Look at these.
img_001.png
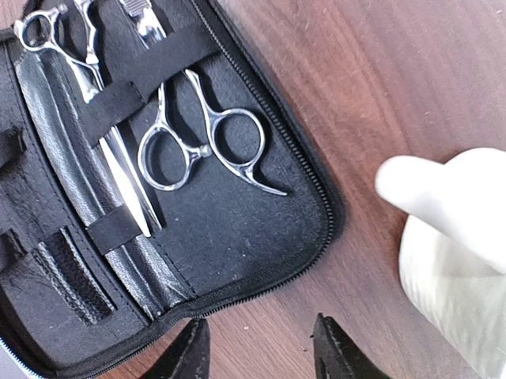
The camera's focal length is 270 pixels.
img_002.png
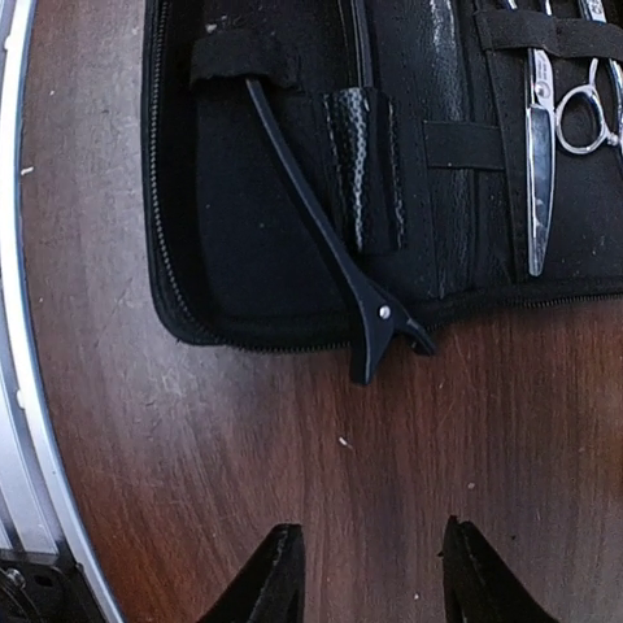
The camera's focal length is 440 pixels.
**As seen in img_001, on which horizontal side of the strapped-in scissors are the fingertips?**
Right

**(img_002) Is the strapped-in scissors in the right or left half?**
Right

